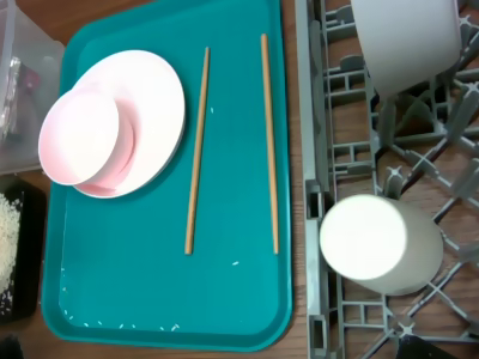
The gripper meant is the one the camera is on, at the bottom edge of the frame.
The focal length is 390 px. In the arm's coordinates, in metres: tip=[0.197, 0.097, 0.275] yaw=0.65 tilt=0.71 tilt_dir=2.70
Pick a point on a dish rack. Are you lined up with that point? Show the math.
Dish rack: pixel (321, 347)
Spot straight below the gripper: (310, 313)
Error right in the picture ≈ 0.005 m
Error up in the picture ≈ -0.024 m
Picture right, in the arm's axes = (cos(yaw), sin(yaw)) = (cos(0.65), sin(0.65)) = (0.796, 0.605)
Picture up, in the arm's axes = (-sin(yaw), cos(yaw)) = (-0.605, 0.796)
Move = error right · picture right + error up · picture up = 0.005 · (0.796, 0.605) + (-0.024) · (-0.605, 0.796) = (0.018, -0.016) m
New position = tip + move = (0.197, 0.097) + (0.018, -0.016) = (0.215, 0.081) m
Distance to move = √(0.018² + (-0.016)²) = 0.024 m
Lined up (within 0.02 m)? 0.024 ≥ 0.02, so no
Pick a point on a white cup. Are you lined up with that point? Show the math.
White cup: pixel (381, 244)
Spot straight below the gripper: (310, 313)
Error right in the picture ≈ 0.047 m
Error up in the picture ≈ 0.043 m
Picture right, in the arm's axes = (cos(yaw), sin(yaw)) = (cos(0.65), sin(0.65)) = (0.796, 0.605)
Picture up, in the arm's axes = (-sin(yaw), cos(yaw)) = (-0.605, 0.796)
Move = error right · picture right + error up · picture up = 0.047 · (0.796, 0.605) + 0.043 · (-0.605, 0.796) = (0.011, 0.063) m
New position = tip + move = (0.197, 0.097) + (0.011, 0.063) = (0.208, 0.160) m
Distance to move = √(0.011² + 0.063²) = 0.064 m
Lined up (within 0.02 m)? 0.064 ≥ 0.02, so no
